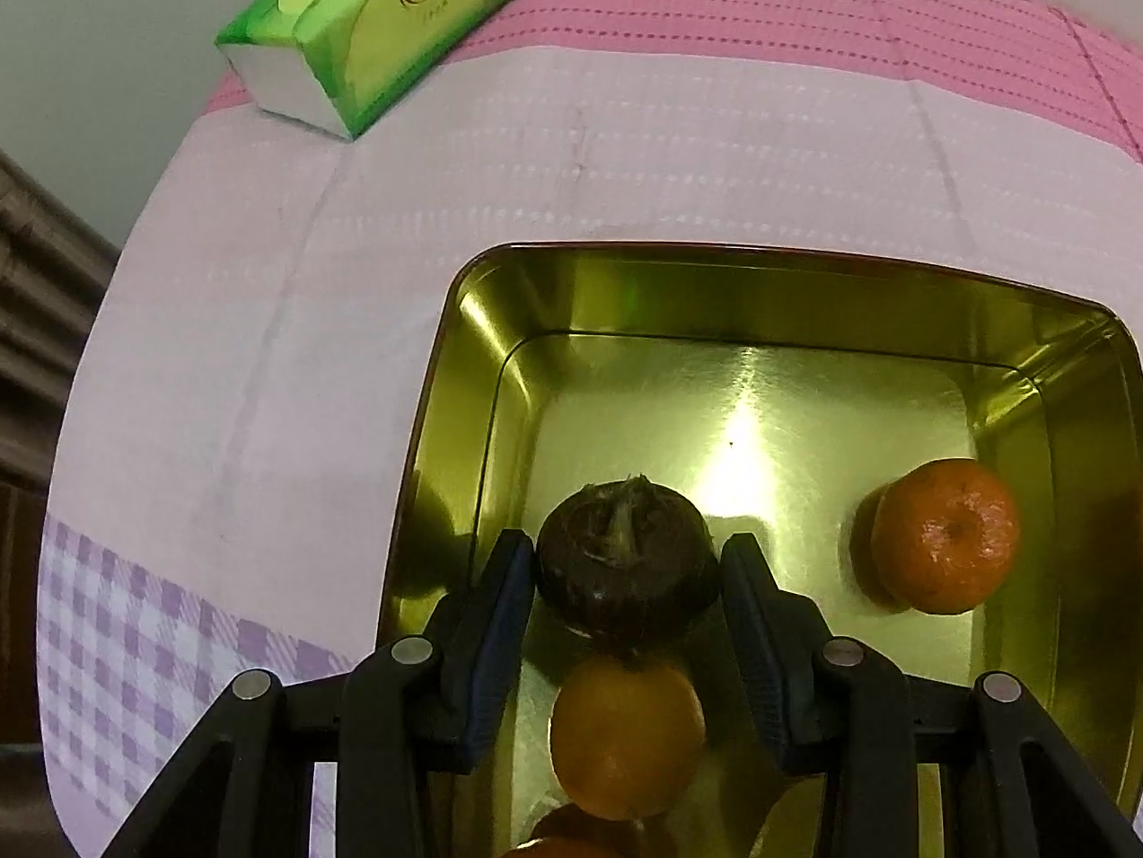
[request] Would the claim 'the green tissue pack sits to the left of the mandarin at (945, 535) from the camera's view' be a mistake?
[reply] no
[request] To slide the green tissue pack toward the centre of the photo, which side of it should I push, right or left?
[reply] left
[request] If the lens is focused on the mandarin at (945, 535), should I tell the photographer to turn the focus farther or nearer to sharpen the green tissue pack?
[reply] farther
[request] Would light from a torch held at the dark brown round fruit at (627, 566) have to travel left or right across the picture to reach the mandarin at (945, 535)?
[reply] right
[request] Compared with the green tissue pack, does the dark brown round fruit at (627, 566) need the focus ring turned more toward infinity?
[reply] no
